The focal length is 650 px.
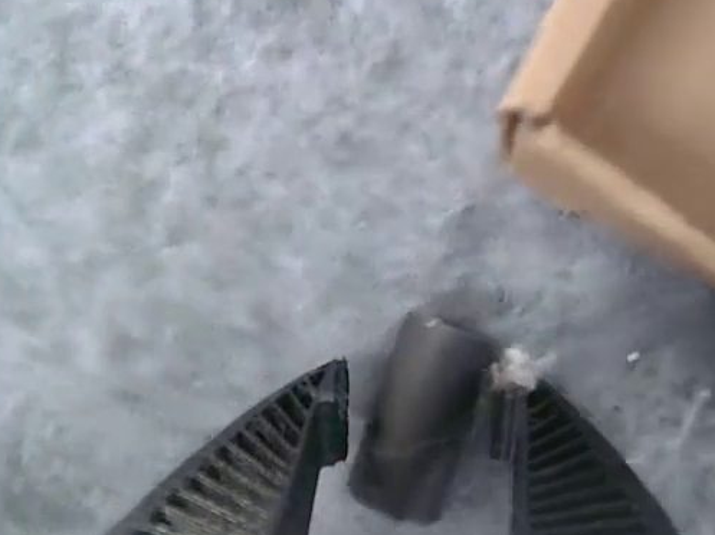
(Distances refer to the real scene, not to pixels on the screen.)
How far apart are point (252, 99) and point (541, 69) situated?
0.07 m

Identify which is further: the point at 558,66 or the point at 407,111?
the point at 407,111

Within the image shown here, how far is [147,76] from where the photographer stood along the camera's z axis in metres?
0.14

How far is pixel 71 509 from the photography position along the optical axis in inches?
5.51

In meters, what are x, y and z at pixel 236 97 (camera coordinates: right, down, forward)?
(-0.025, -0.035, 0.138)

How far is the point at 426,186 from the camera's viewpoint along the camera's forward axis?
127 mm

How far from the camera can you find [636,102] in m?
0.12

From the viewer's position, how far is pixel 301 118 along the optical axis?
13.4 cm

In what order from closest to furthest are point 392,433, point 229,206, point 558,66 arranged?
1. point 558,66
2. point 392,433
3. point 229,206

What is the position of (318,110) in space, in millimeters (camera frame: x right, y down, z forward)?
(-8, -32, 134)

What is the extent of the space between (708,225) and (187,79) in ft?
0.35

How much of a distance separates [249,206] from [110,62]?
0.04 meters

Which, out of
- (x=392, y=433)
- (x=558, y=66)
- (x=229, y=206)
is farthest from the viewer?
(x=229, y=206)

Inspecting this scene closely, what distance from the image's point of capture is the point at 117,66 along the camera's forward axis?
0.14 m

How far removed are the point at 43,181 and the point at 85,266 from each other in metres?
0.02

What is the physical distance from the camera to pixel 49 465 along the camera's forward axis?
5.58 inches

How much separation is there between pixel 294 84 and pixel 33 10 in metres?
0.06

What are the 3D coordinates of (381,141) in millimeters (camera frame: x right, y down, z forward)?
(5, -25, 130)

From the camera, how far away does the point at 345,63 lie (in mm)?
133

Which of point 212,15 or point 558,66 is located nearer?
point 558,66

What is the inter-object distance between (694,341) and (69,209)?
129 mm

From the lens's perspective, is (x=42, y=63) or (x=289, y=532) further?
(x=42, y=63)

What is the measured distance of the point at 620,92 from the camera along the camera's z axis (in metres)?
0.12
